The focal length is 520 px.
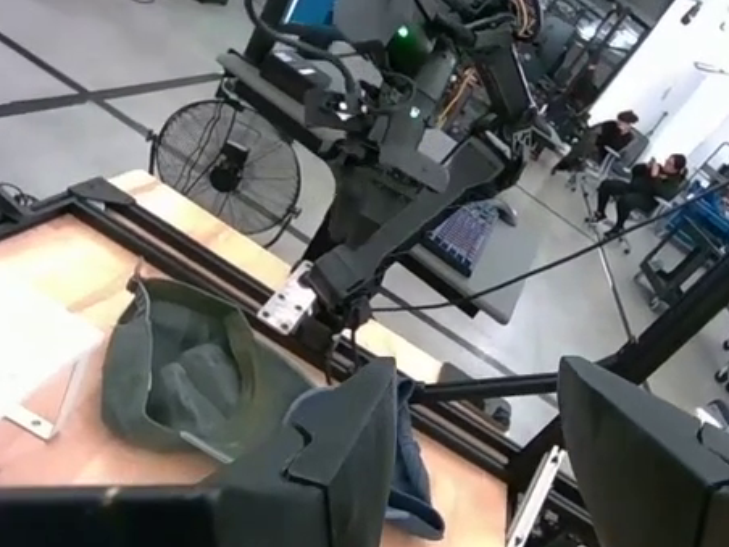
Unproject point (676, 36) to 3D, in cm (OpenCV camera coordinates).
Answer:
(279.1, -212.8, 438.5)

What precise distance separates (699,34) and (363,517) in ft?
18.399

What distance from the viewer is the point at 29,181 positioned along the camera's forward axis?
2.028m

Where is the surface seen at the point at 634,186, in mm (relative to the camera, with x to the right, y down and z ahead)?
(2594, -838, 4753)

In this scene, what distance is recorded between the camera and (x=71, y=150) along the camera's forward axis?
2292 mm

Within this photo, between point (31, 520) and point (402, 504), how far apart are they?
599mm

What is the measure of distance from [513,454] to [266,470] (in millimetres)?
797

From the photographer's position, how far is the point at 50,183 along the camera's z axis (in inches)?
81.63

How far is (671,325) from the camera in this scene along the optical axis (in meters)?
0.587

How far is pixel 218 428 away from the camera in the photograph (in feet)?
1.912

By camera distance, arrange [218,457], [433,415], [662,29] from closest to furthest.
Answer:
[218,457] → [433,415] → [662,29]

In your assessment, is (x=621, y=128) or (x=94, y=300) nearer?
(x=94, y=300)

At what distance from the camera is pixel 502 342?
2873 mm

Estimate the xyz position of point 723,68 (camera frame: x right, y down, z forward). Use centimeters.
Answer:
(318.6, -182.7, 429.8)

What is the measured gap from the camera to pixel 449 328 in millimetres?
2707

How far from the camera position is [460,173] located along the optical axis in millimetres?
658

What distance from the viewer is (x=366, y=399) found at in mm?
84

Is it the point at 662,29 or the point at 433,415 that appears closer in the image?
the point at 433,415

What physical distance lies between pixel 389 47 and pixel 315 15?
0.702m

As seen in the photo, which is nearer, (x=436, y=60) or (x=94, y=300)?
(x=436, y=60)

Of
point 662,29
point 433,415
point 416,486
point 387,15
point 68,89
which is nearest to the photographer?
point 387,15

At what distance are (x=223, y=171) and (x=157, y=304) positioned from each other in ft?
5.083

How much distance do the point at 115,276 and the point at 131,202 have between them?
145mm
